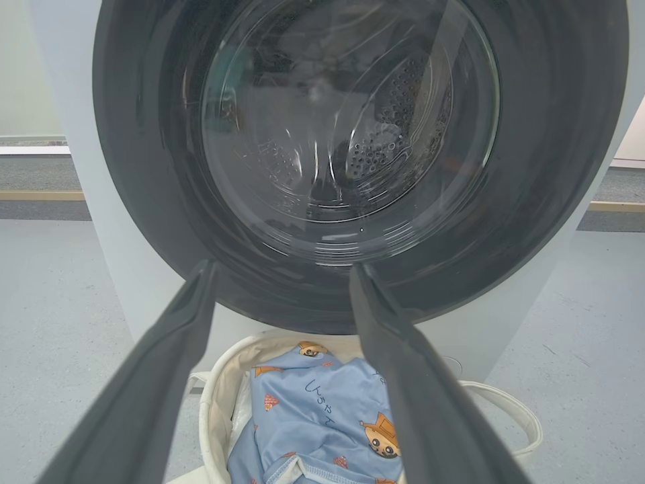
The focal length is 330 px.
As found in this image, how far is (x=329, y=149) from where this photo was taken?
0.393m

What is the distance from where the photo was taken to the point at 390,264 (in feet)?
1.407

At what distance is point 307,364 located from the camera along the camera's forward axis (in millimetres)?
473

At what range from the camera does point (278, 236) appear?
0.431 m

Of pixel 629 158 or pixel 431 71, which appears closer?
pixel 431 71

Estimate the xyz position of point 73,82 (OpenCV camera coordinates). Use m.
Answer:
(-0.249, -0.160, 0.302)

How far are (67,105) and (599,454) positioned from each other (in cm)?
94.0

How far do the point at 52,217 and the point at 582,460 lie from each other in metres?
1.641

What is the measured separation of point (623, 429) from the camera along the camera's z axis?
0.634 metres

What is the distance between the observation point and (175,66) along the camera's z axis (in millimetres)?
297

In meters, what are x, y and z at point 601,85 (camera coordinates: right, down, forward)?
(0.242, -0.135, 0.295)

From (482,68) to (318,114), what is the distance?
16.6 centimetres

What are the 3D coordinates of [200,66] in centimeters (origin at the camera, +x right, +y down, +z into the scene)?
(-11.8, -17.0, 30.7)

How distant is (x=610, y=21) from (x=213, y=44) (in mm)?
332

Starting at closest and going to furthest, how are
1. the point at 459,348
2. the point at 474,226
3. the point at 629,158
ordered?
1. the point at 474,226
2. the point at 459,348
3. the point at 629,158

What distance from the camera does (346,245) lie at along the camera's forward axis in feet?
1.479

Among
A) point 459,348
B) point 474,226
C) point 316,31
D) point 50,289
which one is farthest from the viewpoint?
point 50,289

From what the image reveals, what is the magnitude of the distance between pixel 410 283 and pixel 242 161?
25.5 centimetres

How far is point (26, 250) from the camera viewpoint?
0.988 metres

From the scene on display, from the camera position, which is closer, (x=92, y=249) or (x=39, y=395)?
(x=39, y=395)

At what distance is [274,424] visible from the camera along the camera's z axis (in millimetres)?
403

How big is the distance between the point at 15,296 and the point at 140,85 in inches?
35.02

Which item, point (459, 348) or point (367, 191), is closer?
point (367, 191)
